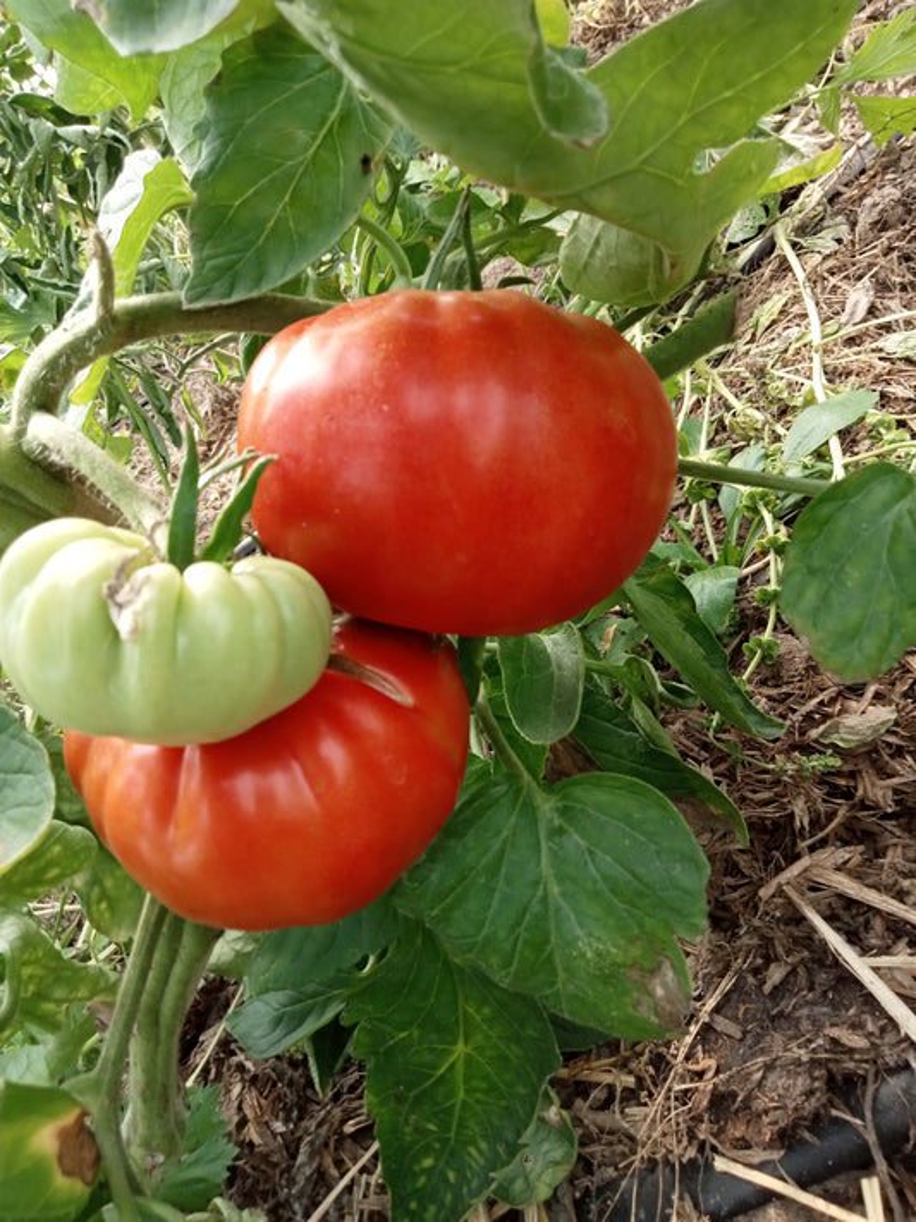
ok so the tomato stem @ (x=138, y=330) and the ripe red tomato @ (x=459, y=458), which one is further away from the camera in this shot The tomato stem.
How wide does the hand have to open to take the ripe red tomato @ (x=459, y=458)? Just about 0.089 metres.
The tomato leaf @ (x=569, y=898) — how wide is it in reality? 0.064 metres
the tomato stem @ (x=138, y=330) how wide Roughly 0.010 metres.
